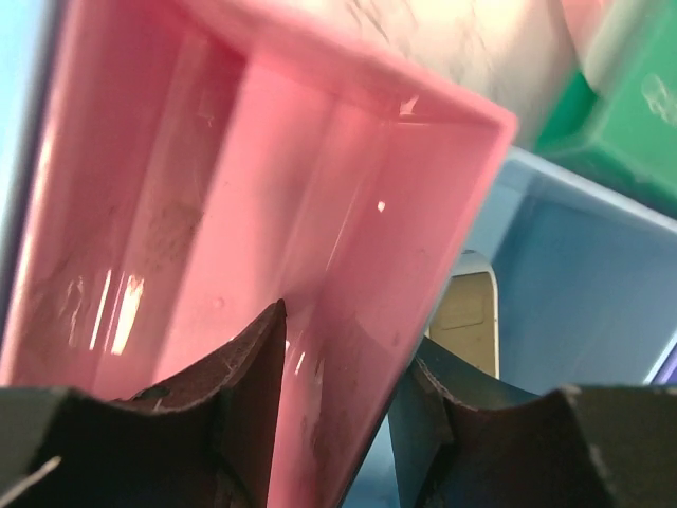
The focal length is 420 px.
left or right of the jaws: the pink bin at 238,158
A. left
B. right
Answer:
A
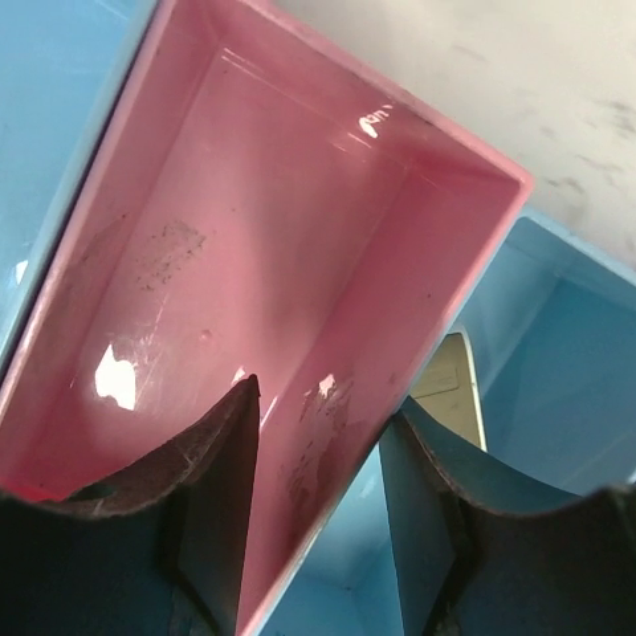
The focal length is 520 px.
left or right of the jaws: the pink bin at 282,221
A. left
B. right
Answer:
A
